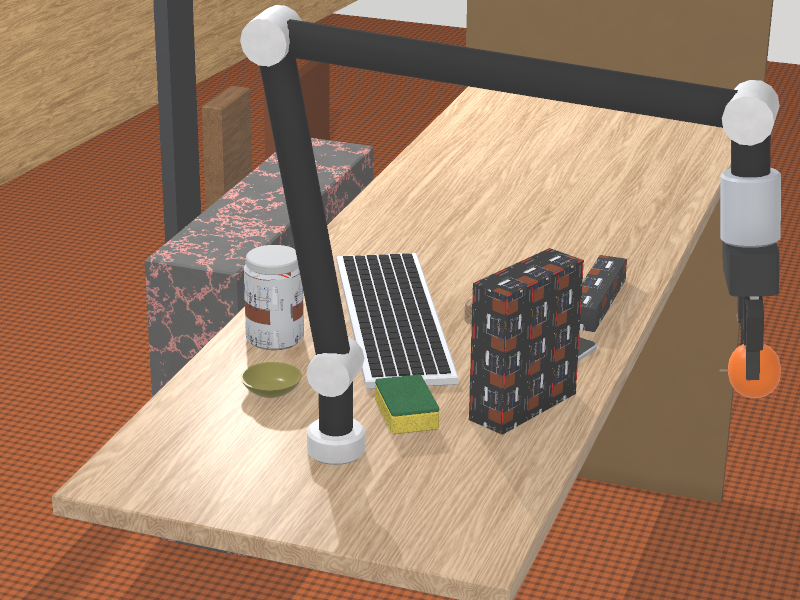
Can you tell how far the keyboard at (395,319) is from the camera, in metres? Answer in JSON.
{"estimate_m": 2.6}
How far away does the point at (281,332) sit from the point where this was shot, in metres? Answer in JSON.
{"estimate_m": 2.6}
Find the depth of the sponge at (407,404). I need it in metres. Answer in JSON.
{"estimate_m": 2.4}
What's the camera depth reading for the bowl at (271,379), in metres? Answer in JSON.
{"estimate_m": 2.5}
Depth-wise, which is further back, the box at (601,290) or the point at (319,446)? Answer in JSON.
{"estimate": "box at (601,290)"}
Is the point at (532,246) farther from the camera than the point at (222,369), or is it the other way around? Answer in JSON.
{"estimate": "point at (532,246)"}
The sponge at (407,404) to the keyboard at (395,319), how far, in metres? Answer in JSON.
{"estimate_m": 0.3}
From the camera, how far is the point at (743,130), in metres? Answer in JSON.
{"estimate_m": 2.0}
